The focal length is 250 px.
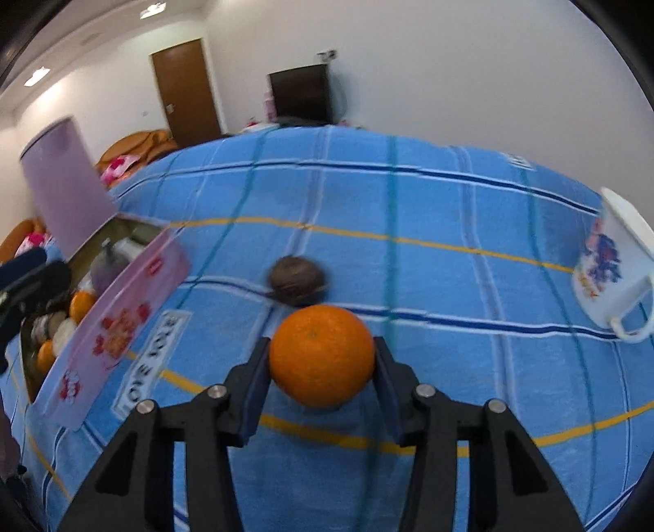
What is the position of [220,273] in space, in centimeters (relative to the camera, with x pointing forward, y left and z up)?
(19.4, 8.1, 0.5)

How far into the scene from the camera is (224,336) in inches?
5.96

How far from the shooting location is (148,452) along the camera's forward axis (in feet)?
0.140

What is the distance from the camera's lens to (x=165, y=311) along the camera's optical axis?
17.4 cm

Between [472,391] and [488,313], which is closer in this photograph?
[472,391]

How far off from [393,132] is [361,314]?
144.3 cm

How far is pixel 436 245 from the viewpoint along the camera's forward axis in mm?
195

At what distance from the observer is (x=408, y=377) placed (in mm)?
82

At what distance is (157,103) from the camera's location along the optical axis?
259.1 cm

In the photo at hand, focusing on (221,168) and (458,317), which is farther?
(221,168)

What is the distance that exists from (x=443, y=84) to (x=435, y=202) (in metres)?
1.138

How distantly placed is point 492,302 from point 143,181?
18.84 inches

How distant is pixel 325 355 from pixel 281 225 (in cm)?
16.1

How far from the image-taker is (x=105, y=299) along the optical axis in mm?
129

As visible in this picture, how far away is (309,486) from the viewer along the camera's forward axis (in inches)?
3.54

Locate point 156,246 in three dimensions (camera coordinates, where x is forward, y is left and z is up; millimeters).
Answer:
(164, 127, 26)

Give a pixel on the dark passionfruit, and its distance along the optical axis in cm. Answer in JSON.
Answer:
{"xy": [297, 279], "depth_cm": 15.6}

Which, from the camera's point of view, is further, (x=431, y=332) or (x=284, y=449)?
(x=431, y=332)
